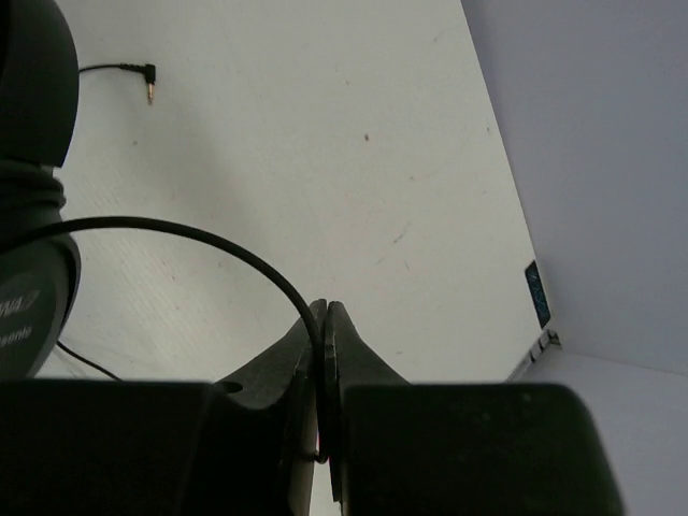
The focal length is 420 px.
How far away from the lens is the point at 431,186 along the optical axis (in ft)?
1.603

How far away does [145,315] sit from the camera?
0.316m

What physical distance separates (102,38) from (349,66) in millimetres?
217

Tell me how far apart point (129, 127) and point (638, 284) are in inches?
23.81

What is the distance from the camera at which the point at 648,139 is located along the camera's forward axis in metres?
0.451

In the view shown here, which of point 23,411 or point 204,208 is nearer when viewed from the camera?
point 23,411

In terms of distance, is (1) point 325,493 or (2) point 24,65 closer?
(1) point 325,493

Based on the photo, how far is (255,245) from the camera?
0.364 meters

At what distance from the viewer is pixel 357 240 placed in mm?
429

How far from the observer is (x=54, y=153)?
113 mm

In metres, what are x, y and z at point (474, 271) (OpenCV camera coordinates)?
(0.167, 0.009, 0.540)

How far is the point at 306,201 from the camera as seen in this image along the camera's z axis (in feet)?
1.289

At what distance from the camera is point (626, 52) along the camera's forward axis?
42.4 centimetres

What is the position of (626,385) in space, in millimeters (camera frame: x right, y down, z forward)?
(398, 171, 588)

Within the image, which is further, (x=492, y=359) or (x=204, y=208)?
(x=492, y=359)

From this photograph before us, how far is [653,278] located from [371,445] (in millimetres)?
628

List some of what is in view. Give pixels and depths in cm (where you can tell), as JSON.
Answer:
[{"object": "cord", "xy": [215, 239]}, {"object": "earcup", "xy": [32, 161], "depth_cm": 10.7}, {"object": "plug", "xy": [149, 82], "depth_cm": 30.9}]

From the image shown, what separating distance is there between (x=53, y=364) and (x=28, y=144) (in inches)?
9.30
